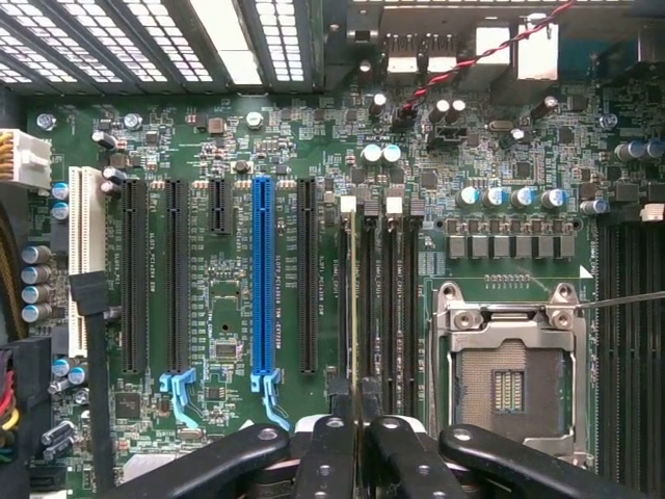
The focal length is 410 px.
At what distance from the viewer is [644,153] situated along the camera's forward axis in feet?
0.631

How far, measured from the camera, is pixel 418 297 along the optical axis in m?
0.196

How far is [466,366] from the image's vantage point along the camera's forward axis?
193 mm

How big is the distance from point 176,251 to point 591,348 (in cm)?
20.5

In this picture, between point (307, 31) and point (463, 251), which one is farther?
point (463, 251)

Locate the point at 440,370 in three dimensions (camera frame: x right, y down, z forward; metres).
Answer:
(0.052, 0.055, 0.195)

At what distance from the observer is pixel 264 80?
18.4cm

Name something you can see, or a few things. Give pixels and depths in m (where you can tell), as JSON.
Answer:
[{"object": "ram", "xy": [353, 313]}, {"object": "processor socket", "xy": [509, 386], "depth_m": 0.194}, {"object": "white latch", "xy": [348, 204], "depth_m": 0.178}]

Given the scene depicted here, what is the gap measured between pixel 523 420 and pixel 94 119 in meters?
0.253

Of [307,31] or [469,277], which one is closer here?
[307,31]

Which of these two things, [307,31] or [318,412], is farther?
[318,412]

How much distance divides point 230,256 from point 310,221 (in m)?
0.043

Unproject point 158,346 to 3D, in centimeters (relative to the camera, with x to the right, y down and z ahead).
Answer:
(-8.3, 4.4, 19.6)

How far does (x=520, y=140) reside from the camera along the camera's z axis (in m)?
0.195

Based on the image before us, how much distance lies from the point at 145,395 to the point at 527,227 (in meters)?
0.201

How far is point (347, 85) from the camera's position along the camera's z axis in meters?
0.197

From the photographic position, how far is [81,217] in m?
0.184

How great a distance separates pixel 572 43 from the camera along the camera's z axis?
0.183m
